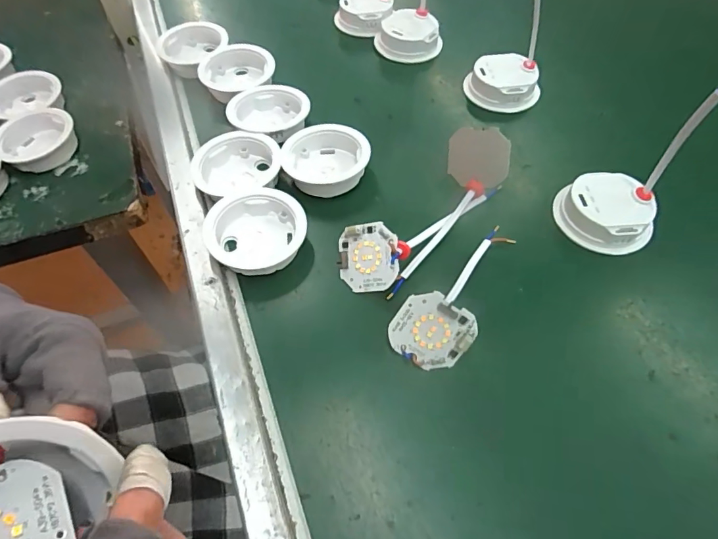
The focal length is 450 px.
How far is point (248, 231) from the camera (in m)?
0.329
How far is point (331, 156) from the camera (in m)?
0.370
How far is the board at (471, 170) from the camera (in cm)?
34.2
